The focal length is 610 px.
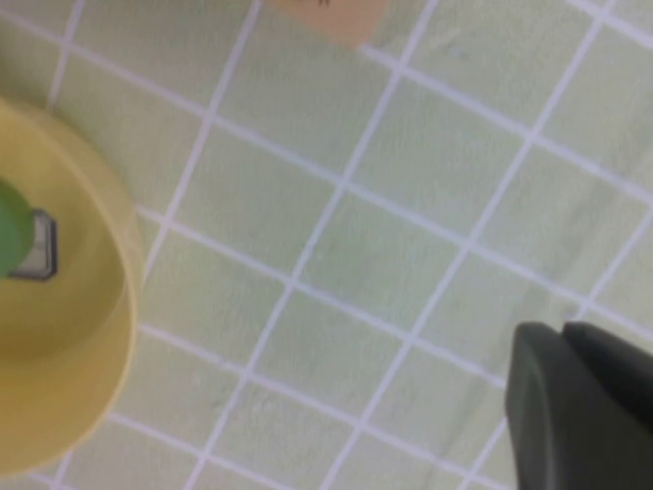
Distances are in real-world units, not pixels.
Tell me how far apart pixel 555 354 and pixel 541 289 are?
13.2 cm

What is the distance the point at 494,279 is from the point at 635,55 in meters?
0.086

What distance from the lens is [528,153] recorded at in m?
0.210

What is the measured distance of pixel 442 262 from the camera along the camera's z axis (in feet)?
0.731

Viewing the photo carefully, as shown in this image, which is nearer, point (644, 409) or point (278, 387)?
point (644, 409)

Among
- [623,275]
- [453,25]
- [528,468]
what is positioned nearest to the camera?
[528,468]

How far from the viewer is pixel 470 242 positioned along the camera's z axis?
0.722ft

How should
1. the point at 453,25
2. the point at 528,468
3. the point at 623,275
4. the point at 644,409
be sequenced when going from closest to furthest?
the point at 644,409 < the point at 528,468 < the point at 453,25 < the point at 623,275

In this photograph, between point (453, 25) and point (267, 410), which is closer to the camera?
point (453, 25)

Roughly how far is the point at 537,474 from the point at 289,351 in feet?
0.468

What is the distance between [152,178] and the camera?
218 mm

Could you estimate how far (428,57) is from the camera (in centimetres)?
20.3

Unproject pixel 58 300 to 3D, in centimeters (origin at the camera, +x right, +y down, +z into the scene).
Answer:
(-9.6, 1.8, 23.0)

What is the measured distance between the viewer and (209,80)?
20.7cm

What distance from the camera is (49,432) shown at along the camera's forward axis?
0.665 feet

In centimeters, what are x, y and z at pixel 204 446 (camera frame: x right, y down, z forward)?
(-4.6, 7.9, 25.0)

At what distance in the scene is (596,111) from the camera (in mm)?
206

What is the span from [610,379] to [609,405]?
0.033 feet

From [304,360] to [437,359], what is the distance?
50 mm

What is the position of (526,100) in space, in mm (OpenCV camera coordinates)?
(69, -50, 205)

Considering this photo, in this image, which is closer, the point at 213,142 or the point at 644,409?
the point at 644,409

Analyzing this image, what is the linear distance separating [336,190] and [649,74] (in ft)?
0.356

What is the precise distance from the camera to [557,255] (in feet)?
0.723
